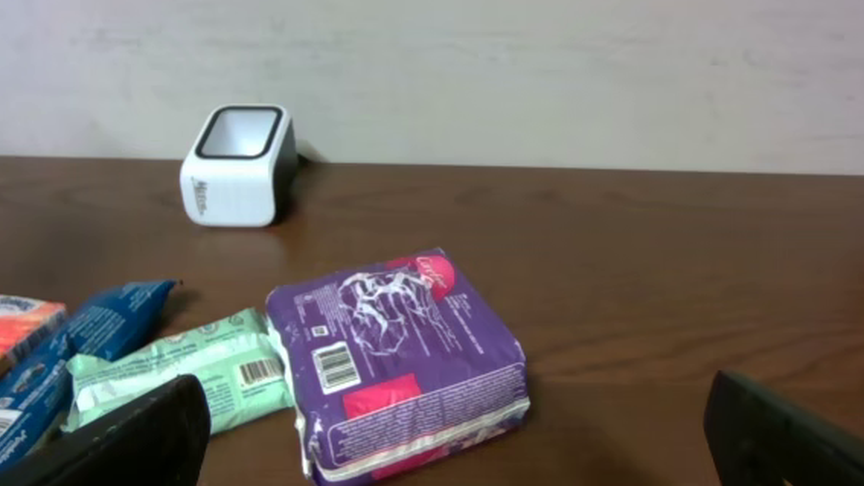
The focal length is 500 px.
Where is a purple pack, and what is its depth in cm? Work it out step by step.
Position in the image: (404, 358)
Edges: (294, 395), (516, 341)
Apparent size = √((516 − 294)² + (395 − 341)²) = 228 px
Actual size ≈ 11.9 cm
Depth = focal length × actual size / apparent size = 500 × 11.9 / 228 = 26.1 cm
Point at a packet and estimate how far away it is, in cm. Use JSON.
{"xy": [221, 351], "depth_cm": 29.1}
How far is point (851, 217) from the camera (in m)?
0.521
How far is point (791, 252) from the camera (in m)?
0.459
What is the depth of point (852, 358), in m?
0.341
